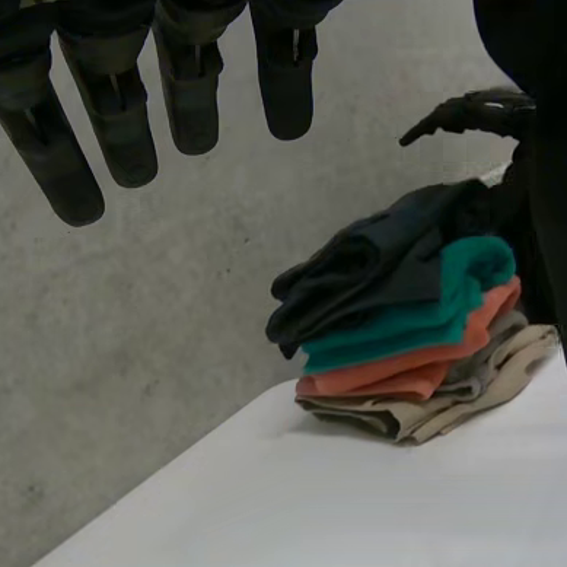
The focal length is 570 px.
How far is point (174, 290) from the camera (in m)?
0.859
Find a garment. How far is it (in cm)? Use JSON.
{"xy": [401, 420], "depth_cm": 55.9}
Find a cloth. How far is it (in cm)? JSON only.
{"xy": [379, 264], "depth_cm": 53.0}
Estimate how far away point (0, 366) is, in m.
0.662
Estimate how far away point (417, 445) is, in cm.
57.4
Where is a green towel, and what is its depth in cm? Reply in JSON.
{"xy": [475, 267], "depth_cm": 59.2}
